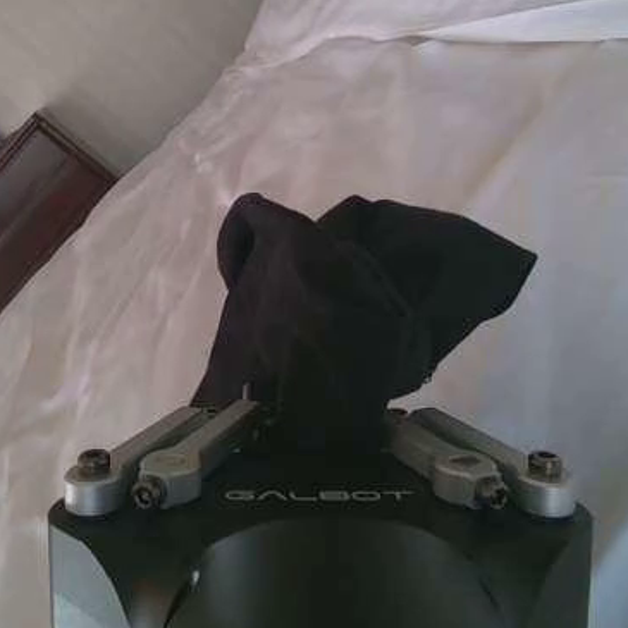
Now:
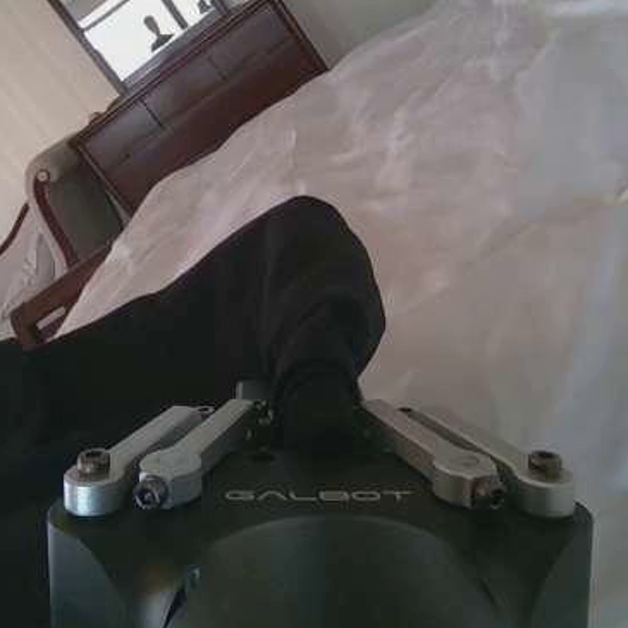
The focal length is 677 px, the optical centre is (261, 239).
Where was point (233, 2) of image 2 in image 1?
[5, 132]
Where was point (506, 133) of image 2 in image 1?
[143, 421]
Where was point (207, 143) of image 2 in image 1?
[14, 282]
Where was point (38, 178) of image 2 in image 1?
out of view
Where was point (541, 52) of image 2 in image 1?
[194, 277]
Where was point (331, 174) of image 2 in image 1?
[34, 434]
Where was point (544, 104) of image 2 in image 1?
[175, 378]
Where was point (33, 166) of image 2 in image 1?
out of view
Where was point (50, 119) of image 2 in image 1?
out of view
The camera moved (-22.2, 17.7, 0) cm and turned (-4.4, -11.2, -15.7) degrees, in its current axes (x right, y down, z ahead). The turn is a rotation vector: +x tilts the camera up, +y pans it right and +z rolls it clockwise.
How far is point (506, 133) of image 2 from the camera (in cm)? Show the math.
In image 1: (143, 421)
Lens distortion: small
With the camera's turn undone = (143, 421) rotated by (4.4, 11.2, 15.7) degrees = (240, 344)
Shift in x = 240 − 506 = -266 px
Pixels from centre = 240 − 261 = -21 px
Depth = (focal length × move right − pixels from centre × move ahead) / shift = (677 × (-22.2) − (-21) × 0) / (-266) = (-15029.4 − 0) / (-266) = -15029.4 / (-266) = 56.5 cm
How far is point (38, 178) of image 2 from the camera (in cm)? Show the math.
In image 1: out of view, so can't triangulate
Estimated depth ≈ 285.3 cm
